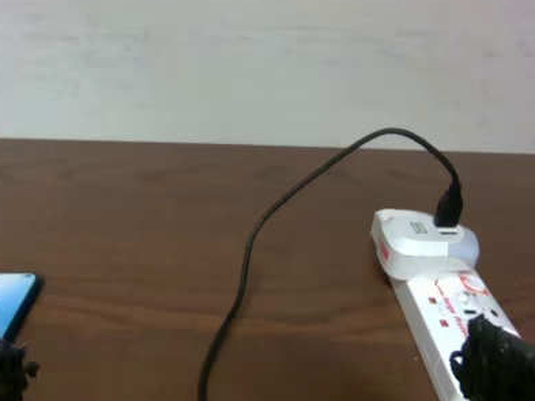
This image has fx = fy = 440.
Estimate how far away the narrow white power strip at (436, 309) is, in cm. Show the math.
Actual size ≈ 6.2 cm
Opposite edges: (408, 322), (486, 288)
Apparent size = √((486 - 408)² + (322 - 288)²) = 85 px
Depth = focal length · actual size / apparent size = 440 · 6.2 / 85 = 32.1 cm
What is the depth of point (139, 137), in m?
0.619
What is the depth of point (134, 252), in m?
0.406
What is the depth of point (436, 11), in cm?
51.3
